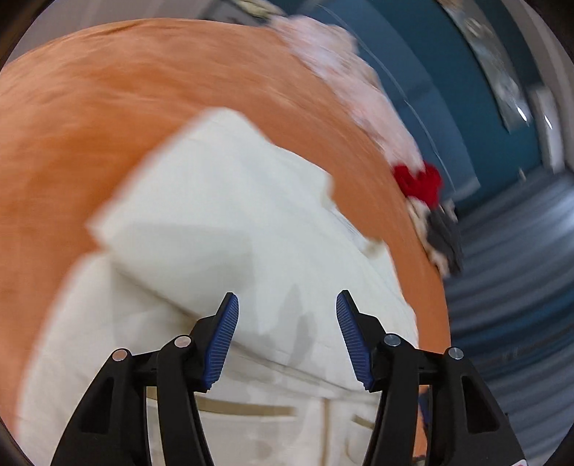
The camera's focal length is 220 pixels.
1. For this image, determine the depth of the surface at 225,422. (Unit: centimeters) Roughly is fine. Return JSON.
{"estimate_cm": 11}
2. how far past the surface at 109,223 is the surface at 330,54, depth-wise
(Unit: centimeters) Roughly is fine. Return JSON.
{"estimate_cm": 74}
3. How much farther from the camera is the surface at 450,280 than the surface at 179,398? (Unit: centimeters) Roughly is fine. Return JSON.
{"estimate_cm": 150}
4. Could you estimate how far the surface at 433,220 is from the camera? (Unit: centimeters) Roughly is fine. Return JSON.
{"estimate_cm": 94}
